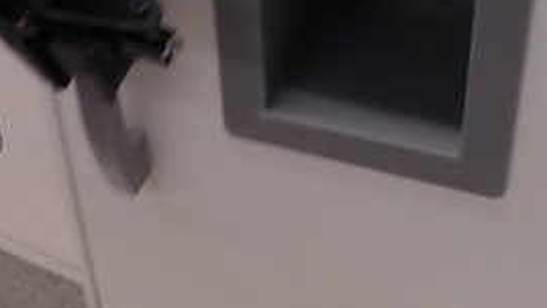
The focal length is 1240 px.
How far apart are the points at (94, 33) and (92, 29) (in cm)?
0.2
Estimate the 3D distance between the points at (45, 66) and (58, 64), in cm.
0.8
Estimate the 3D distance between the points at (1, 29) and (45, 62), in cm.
2.7
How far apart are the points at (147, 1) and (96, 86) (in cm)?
6.0
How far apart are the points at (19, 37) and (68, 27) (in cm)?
2.9
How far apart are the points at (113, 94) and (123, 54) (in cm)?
1.7
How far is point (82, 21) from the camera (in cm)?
42.7
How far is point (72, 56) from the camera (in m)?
0.436
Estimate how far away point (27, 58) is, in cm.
46.5
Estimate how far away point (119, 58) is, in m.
0.467
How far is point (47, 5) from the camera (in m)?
0.416
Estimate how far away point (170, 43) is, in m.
0.424
